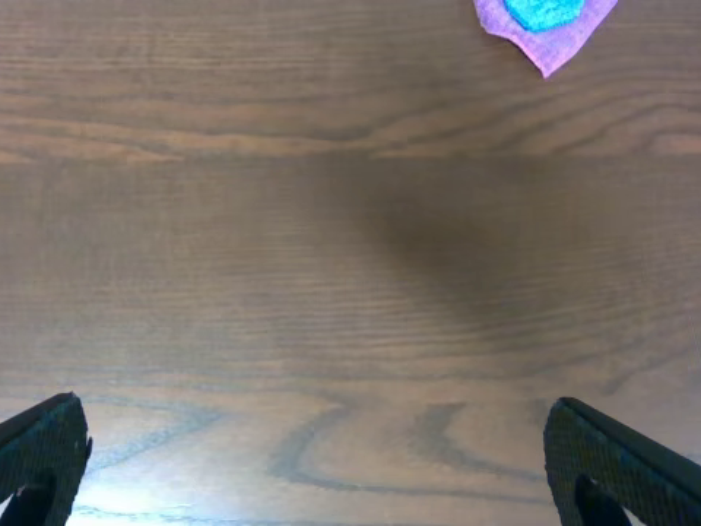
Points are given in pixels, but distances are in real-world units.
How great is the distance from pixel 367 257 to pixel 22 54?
30.9 cm

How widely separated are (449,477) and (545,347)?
111 mm

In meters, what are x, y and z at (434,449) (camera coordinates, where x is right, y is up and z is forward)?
(0.054, -0.121, 0.314)

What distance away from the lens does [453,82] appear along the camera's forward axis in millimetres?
386

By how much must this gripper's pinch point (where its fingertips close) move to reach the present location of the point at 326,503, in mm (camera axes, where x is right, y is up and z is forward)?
(-7, -116, 202)

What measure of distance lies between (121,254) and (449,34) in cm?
31.3

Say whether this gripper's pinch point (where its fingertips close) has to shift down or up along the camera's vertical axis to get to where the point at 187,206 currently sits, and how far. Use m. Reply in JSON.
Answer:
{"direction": "up", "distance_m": 0.075}

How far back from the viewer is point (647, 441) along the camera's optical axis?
77mm

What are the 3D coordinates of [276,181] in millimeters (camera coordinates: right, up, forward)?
(-55, 60, 345)

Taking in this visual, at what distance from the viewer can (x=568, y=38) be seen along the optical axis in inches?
15.87

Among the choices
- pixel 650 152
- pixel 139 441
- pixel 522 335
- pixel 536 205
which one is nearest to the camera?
pixel 139 441

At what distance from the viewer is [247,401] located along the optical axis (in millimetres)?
305

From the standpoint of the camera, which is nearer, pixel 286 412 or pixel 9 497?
pixel 9 497

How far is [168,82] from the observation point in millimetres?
354

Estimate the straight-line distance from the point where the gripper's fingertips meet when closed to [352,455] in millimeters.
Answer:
230

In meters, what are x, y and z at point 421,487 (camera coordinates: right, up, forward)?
(0.044, -0.143, 0.307)

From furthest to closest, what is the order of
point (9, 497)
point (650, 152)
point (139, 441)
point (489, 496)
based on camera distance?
point (650, 152)
point (489, 496)
point (139, 441)
point (9, 497)

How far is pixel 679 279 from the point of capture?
1.209 feet

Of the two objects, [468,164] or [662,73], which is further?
[662,73]

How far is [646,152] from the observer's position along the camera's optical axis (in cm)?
39.3

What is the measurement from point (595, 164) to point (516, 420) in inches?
8.13

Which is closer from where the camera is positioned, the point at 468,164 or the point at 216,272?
the point at 216,272

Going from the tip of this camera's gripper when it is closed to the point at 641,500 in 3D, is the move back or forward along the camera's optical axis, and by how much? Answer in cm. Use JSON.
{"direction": "back", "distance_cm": 2.2}

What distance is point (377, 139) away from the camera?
0.364 metres

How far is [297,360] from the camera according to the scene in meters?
0.316

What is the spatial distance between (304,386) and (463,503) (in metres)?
0.125

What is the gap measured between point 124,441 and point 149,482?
0.098 ft
